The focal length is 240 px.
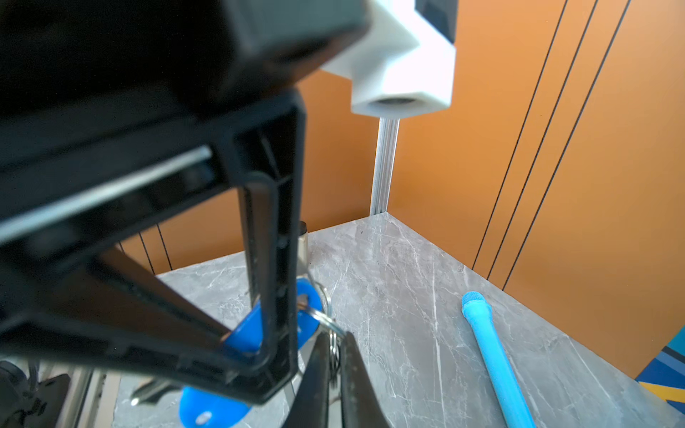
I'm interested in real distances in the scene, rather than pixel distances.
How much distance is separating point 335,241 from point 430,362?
1.168ft

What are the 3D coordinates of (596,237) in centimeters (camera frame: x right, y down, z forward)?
(43.1, 4.7, 39.4)

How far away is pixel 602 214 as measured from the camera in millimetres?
383

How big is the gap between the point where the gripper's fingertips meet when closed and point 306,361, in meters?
0.182

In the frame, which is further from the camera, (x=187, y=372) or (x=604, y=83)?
(x=604, y=83)

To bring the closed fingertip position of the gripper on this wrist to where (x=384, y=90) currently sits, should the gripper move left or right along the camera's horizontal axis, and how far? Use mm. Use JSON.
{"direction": "right", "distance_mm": 18}

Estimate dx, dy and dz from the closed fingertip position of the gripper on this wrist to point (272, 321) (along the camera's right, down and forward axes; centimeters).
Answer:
(-1.6, -2.1, -2.8)

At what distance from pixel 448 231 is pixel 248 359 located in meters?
0.657

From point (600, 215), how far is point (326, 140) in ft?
1.834

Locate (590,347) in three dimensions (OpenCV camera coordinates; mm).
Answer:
(453, 232, 423)

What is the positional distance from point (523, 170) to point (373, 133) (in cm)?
39.1

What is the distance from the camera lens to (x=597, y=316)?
41.0 cm

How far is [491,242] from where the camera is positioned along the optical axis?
54.4cm

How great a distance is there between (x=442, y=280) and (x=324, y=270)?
0.912ft

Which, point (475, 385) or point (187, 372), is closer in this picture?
point (187, 372)

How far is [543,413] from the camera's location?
338mm

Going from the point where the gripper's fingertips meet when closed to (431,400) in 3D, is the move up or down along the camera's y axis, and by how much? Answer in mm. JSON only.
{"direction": "down", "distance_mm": 211}

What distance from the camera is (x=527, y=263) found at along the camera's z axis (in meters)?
0.488

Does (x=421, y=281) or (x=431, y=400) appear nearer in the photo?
(x=431, y=400)

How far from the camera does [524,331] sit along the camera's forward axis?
17.74 inches

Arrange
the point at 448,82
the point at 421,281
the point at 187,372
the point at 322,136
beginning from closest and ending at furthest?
the point at 187,372, the point at 448,82, the point at 421,281, the point at 322,136

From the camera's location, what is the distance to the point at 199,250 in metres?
0.601

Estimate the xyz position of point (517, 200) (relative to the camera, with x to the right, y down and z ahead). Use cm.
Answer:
(37.1, -1.1, 48.4)

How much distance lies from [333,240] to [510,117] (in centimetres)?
47.9

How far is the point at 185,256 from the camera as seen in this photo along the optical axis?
0.589 meters

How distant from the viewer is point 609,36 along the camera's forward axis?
0.347 m

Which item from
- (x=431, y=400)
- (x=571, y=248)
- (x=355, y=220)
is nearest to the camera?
(x=431, y=400)
